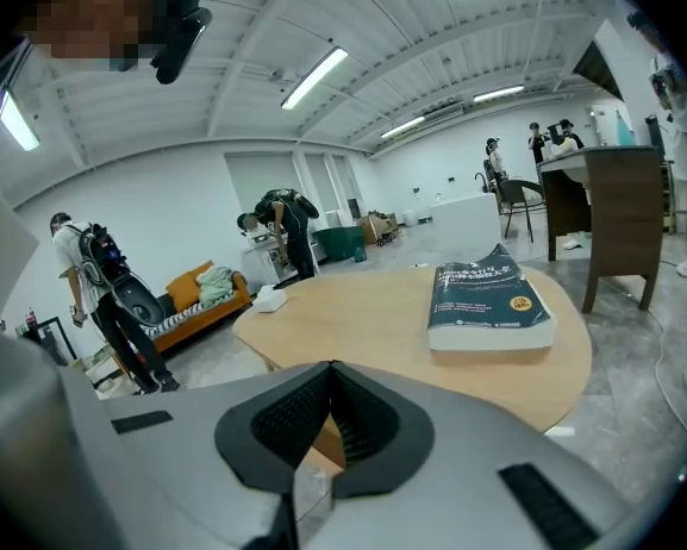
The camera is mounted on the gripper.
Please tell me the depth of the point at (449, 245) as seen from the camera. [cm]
198.8 cm
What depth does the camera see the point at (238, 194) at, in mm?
2626 mm
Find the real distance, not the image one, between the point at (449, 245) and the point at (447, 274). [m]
1.952 m
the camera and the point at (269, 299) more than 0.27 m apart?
yes
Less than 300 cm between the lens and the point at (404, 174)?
no
